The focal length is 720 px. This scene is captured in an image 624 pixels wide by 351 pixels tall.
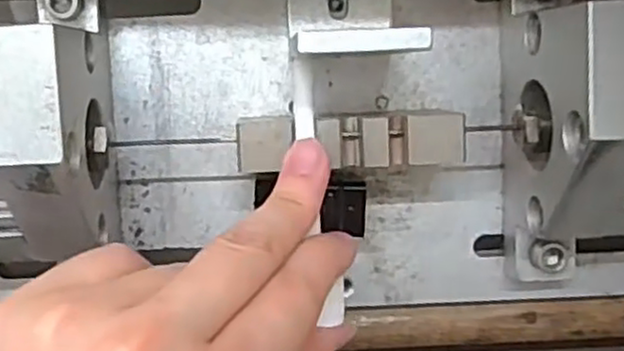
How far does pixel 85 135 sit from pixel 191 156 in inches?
2.00

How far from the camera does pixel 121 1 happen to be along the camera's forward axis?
0.243m

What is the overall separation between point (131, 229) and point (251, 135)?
65mm

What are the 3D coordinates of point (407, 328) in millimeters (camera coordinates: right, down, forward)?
(35, 56, 272)

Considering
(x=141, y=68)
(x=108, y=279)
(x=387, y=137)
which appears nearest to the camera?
(x=108, y=279)

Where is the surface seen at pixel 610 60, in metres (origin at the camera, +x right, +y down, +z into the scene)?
(0.076, -0.029, 0.188)

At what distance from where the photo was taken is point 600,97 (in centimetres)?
18.9

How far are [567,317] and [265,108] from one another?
0.136 m

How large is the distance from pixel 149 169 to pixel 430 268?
0.106 metres

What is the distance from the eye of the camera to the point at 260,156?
221mm

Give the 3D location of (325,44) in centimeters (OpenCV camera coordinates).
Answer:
(0.3, -3.5, 19.2)

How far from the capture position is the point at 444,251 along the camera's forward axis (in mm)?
264

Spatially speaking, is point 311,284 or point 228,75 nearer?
point 311,284

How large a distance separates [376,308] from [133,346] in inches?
5.41

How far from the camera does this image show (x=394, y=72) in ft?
0.831

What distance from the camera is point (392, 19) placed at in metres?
0.249

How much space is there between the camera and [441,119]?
0.736 ft

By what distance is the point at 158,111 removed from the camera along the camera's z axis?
249mm

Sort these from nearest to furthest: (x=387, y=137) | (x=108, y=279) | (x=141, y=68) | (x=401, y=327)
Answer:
(x=108, y=279) < (x=387, y=137) < (x=141, y=68) < (x=401, y=327)

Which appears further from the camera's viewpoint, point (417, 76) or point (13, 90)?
point (417, 76)

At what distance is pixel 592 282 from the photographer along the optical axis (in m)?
0.271

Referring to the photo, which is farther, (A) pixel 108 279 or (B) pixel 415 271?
(B) pixel 415 271

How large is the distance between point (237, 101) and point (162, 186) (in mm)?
40
